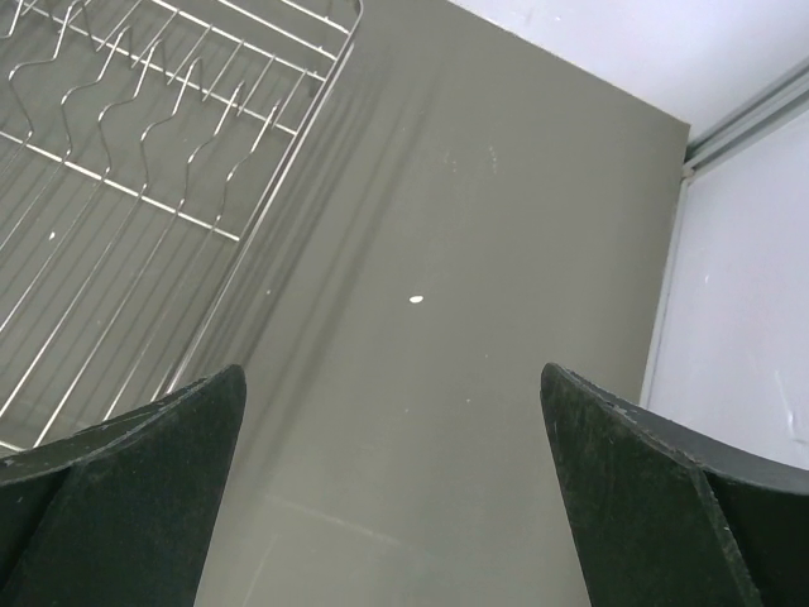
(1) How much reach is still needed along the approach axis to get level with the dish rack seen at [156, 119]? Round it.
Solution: About 31 cm.
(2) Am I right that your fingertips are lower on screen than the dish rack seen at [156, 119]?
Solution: Yes.
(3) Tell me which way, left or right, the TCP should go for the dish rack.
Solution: Left, judging by the image.
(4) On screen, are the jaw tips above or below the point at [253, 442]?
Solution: In the image, the jaw tips are above the point at [253, 442].
